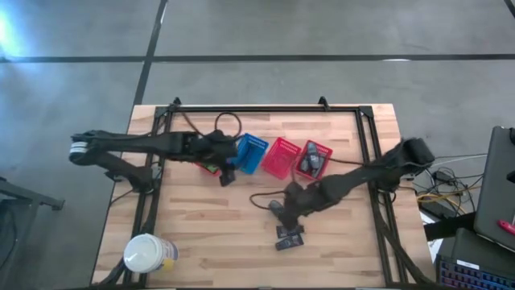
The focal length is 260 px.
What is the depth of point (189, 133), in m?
0.717
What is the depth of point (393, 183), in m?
0.874
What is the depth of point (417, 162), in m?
0.664
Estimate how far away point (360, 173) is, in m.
0.674
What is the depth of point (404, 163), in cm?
63.4
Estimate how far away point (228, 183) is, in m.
0.784
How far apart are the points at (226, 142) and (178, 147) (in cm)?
15.0
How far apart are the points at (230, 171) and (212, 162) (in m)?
0.061
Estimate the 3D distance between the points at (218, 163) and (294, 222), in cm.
30.2
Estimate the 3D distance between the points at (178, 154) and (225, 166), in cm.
16.7
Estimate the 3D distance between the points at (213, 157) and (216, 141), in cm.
8.5
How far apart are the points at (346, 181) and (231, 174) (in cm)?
32.9
